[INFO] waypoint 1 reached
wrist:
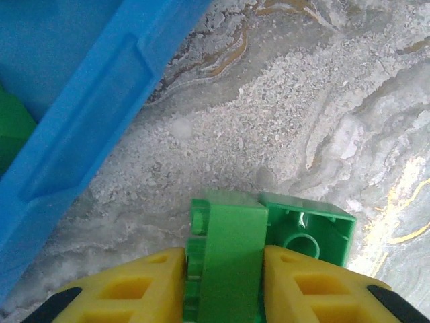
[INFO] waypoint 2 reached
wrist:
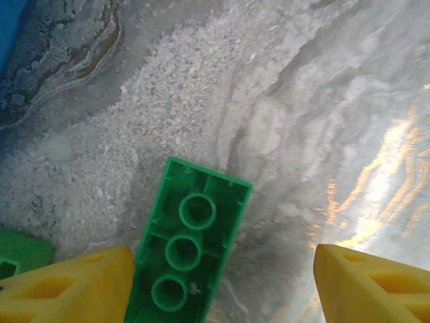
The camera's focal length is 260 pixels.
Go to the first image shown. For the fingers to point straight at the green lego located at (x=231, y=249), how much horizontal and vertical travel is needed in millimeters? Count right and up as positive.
(3, 12)
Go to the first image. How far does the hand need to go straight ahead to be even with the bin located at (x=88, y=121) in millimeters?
30
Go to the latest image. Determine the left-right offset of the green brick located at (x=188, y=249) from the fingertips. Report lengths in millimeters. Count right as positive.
-13
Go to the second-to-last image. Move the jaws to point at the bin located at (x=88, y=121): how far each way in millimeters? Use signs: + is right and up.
(-52, 42)
